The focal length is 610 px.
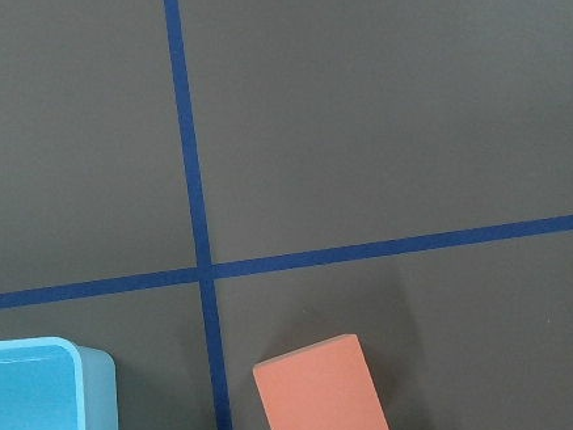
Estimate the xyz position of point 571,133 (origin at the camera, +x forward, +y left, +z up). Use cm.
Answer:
(43.2, -19.8, 5.7)

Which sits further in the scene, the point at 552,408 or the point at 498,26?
the point at 498,26

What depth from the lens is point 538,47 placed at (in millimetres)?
442

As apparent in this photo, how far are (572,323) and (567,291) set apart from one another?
2.1 cm

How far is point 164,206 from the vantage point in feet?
1.364

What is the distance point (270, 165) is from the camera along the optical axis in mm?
423

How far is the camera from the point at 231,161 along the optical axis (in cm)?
42.2

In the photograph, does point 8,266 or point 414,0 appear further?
point 414,0

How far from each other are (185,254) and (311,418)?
14.1 centimetres

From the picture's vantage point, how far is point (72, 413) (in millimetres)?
388

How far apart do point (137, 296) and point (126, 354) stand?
0.039 metres

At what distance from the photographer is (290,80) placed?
0.434m

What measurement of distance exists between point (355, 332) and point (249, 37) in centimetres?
21.9

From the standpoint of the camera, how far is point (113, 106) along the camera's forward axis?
42.7 cm

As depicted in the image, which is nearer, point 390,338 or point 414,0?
point 390,338

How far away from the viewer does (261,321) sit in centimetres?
40.4

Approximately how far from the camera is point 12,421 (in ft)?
1.264

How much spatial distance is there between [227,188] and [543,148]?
0.723 ft

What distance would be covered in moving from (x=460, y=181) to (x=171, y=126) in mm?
204

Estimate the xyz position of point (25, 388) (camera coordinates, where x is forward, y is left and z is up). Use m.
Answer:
(0.389, 0.171, -0.114)

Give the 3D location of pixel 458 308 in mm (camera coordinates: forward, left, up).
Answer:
(408, -115, -63)
